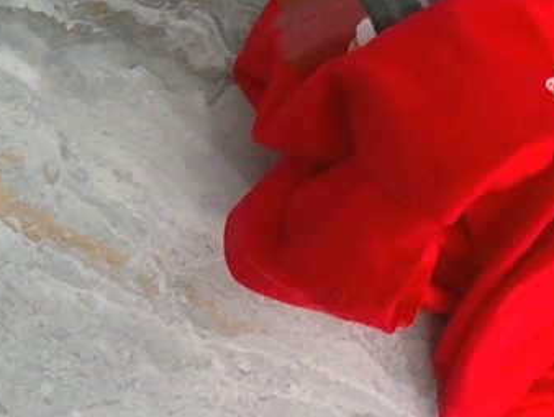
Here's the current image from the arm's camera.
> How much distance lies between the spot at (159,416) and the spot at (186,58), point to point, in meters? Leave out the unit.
0.134
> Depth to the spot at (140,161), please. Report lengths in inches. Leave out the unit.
9.6
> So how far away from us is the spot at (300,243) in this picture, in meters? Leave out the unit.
0.194
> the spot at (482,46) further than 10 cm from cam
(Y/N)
Y
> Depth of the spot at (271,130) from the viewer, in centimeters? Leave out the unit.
21.6
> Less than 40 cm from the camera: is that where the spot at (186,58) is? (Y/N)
Y
